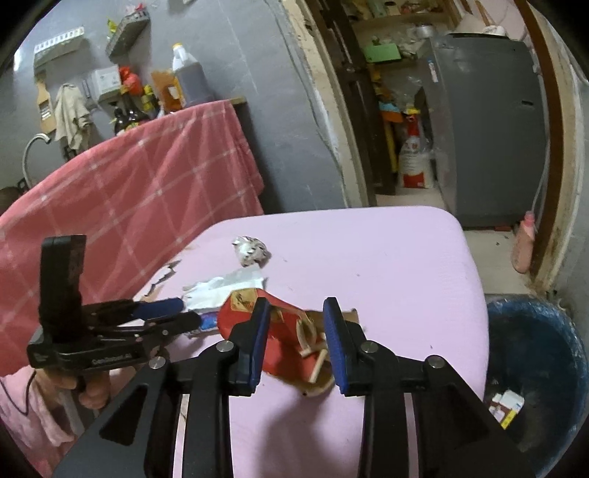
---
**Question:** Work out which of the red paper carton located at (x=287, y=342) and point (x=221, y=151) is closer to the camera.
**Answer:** The red paper carton located at (x=287, y=342)

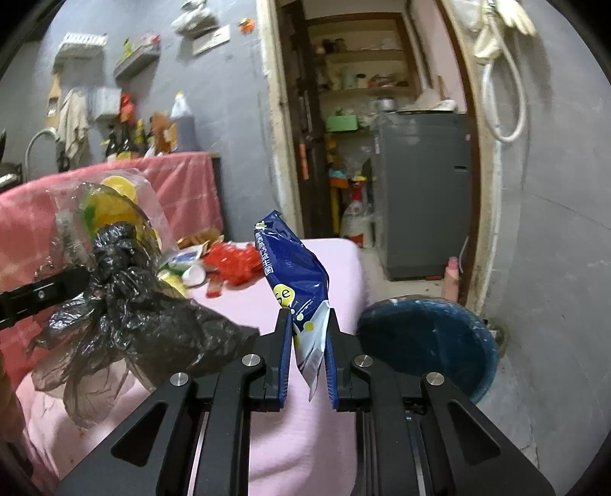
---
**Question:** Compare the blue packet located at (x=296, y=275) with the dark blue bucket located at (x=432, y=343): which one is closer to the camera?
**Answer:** The blue packet

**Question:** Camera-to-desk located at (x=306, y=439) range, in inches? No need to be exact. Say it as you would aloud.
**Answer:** Six inches

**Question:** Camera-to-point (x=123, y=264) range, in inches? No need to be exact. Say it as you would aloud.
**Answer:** Five inches

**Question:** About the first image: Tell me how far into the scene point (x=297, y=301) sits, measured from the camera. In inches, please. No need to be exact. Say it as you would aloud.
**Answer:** Eight inches

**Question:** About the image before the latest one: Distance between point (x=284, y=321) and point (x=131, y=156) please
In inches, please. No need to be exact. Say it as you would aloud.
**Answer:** Fifteen inches

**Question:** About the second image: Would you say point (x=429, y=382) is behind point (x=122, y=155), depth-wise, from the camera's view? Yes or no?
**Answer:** No

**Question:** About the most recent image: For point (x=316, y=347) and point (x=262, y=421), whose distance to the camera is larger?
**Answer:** Point (x=262, y=421)

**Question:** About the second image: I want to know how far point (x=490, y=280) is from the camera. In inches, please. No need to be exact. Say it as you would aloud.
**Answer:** Twenty-six inches

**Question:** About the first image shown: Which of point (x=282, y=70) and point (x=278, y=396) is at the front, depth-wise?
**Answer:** Point (x=278, y=396)

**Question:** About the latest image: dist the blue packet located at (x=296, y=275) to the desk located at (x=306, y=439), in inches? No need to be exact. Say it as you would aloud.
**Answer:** Five inches

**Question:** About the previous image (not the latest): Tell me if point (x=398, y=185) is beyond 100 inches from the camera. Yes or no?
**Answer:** No

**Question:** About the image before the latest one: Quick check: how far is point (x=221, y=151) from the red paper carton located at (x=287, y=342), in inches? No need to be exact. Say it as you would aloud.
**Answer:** Nineteen inches

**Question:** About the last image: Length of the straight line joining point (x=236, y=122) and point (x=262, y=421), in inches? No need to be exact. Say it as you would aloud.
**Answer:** Thirty-three inches

